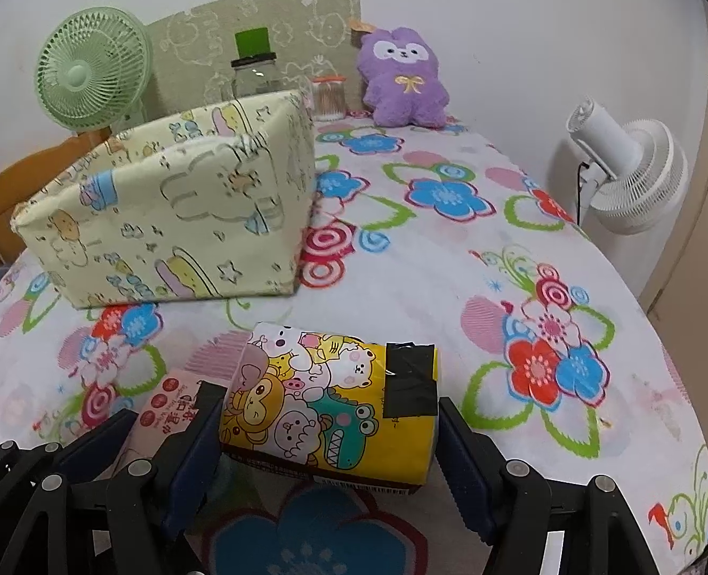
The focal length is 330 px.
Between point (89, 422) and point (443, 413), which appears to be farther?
point (89, 422)

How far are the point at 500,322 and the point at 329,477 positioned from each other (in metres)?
0.12

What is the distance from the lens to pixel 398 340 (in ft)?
0.53

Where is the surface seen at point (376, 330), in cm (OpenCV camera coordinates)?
(1.1, 2.2, 16.8)

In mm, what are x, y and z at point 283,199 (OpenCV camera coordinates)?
(-35, -44, 158)

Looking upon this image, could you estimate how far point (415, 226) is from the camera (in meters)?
0.24

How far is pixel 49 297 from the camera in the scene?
21.1 centimetres

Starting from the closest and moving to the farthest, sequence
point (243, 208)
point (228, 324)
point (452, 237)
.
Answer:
point (243, 208) < point (228, 324) < point (452, 237)

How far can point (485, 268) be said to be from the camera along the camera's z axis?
0.661ft

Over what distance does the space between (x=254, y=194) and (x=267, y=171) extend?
12 mm

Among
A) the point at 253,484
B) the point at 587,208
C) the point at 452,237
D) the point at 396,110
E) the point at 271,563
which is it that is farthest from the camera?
the point at 587,208

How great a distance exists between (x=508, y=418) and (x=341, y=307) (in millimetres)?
105

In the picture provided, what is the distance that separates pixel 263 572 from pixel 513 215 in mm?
293

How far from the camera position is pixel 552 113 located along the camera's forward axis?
22.21 inches

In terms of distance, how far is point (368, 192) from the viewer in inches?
11.26

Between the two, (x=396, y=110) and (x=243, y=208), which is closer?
(x=243, y=208)

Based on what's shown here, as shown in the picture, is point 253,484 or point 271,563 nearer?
point 271,563

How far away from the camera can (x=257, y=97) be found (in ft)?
0.76

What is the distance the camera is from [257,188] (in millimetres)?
140

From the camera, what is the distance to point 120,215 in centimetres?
14.1

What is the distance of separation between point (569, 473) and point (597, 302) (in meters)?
0.12

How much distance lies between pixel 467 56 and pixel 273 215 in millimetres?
604

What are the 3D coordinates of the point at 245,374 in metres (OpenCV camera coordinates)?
(-0.039, 0.031, 0.110)
